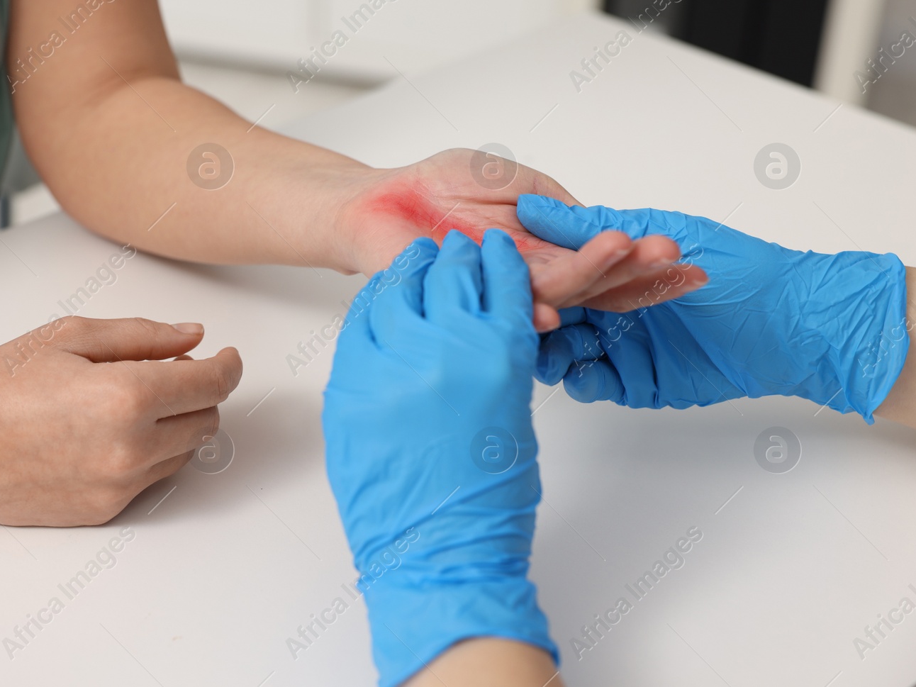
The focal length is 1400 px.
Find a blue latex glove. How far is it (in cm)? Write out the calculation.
Position in the image: (729, 321)
Edge pixels: (562, 310), (906, 338)
Size in pixels = sqrt((906 - 562)**2 + (338 - 310)**2) = 345 px
Real size ~ 16.5 cm
Depth = focal length * real size / size in pixels = 1400 * 16.5 / 345 = 67.0 cm
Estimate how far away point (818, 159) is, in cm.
85.8
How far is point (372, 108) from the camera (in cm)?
93.2
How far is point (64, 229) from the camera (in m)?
0.824
